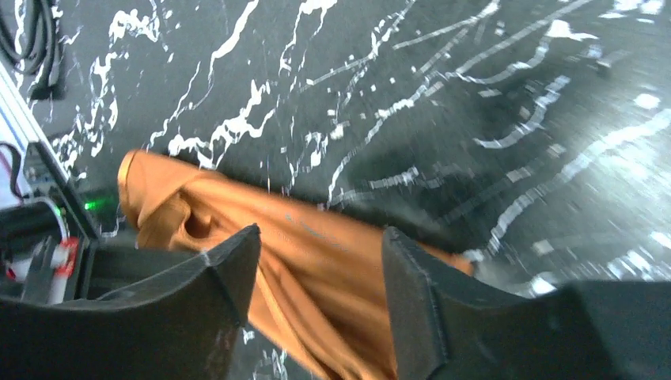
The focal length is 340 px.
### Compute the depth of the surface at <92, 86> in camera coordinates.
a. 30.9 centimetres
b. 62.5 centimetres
a

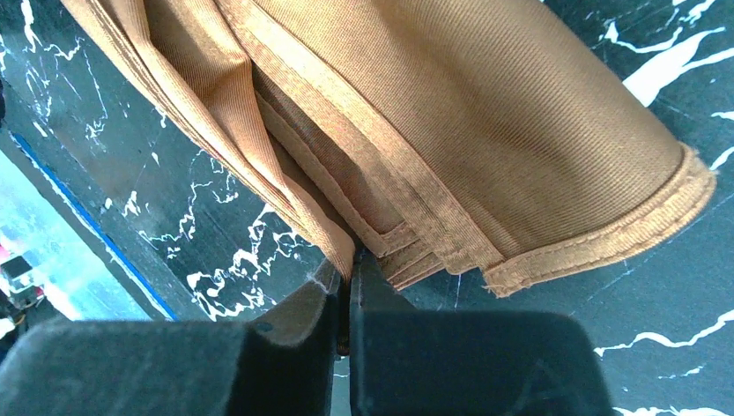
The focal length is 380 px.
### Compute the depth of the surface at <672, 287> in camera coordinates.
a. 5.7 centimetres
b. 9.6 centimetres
b

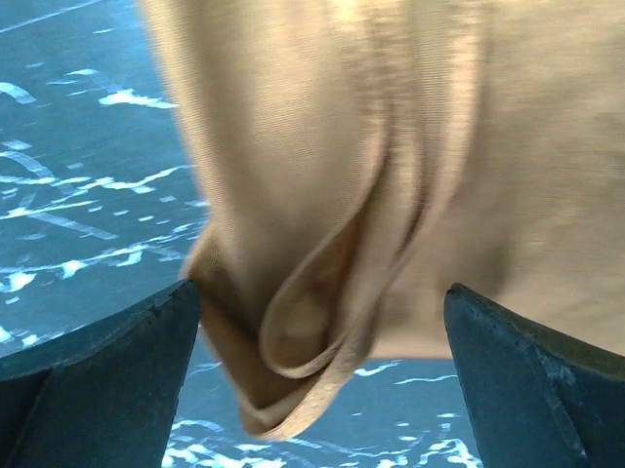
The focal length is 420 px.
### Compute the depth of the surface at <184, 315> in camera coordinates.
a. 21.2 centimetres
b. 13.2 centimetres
b

